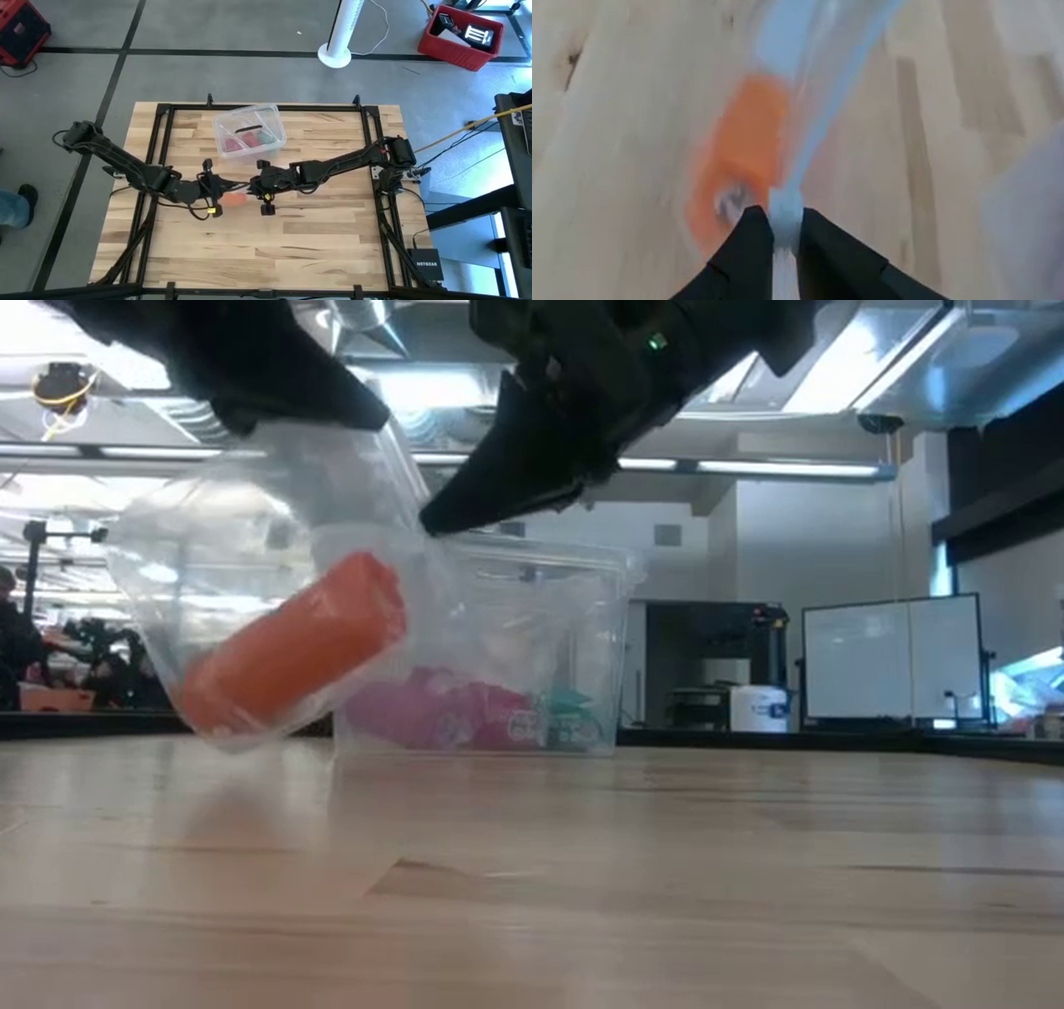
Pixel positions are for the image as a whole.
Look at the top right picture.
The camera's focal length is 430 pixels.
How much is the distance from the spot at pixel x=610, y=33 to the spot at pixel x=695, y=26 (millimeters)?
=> Roughly 60 mm.
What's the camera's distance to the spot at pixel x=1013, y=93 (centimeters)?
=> It's roughly 33.0 cm from the lens.
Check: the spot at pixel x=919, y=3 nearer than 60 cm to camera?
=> yes
